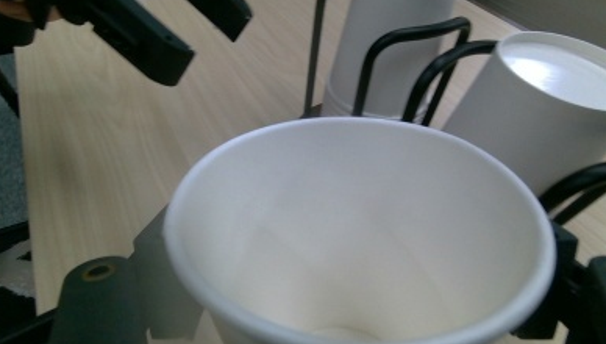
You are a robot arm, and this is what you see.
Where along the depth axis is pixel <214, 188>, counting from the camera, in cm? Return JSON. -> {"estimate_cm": 8.0}
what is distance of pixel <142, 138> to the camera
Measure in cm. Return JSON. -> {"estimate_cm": 28.4}
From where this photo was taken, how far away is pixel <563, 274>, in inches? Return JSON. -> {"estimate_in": 2.6}
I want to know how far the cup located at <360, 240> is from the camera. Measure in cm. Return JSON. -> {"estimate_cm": 10.0}
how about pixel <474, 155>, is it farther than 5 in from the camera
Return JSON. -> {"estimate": false}
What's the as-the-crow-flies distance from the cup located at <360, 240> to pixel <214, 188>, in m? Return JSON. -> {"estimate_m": 0.046}
